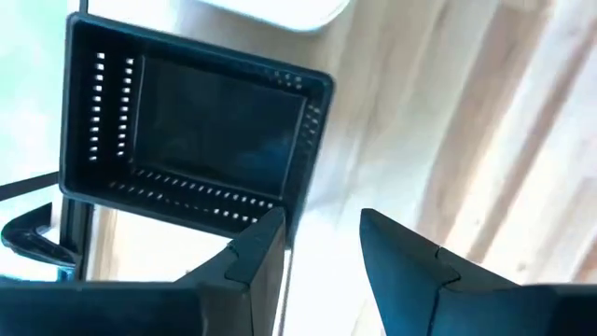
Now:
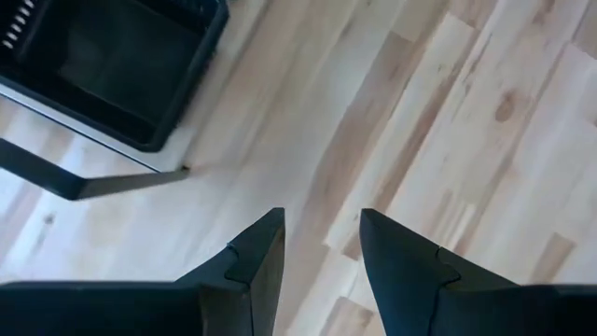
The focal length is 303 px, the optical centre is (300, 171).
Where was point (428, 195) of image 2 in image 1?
[558, 187]
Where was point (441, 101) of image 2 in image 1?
[572, 76]
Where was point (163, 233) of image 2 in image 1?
[287, 266]
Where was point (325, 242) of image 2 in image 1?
hidden
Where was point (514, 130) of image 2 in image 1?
out of view
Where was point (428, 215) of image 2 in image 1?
[559, 207]
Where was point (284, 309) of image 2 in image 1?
hidden
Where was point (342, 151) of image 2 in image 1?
[453, 159]
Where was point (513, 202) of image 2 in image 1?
out of view
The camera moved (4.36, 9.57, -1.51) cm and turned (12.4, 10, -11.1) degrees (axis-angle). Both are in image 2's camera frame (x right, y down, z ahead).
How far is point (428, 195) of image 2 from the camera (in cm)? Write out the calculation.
In image 1: (558, 187)
Lens distortion: small
Without the rotation = (558, 187) rotated by (-12.4, -10, 11.1) degrees = (475, 290)
Parallax in y = 290 - 195 = 95 px
Pixels from centre = 290 - 171 = 119 px
Depth = (focal length * move down - pixels from centre * move ahead) / parallax = (303 * 9.57 - 119 * (-1.51)) / 95 = (2899.71 - (-179.69)) / 95 = 3079.4 / 95 = 32.4 cm
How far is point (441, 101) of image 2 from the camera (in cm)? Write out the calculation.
In image 1: (572, 76)
Lens distortion: small
Without the rotation = (572, 76) rotated by (-12.4, -10, 11.1) degrees = (489, 192)
Parallax in y = 192 - 101 = 91 px
Pixels from centre = 192 - 171 = 21 px
Depth = (focal length * move down - pixels from centre * move ahead) / parallax = (303 * 9.57 - 21 * (-1.51)) / 91 = (2899.71 - (-31.71)) / 91 = 2931.42 / 91 = 32.2 cm
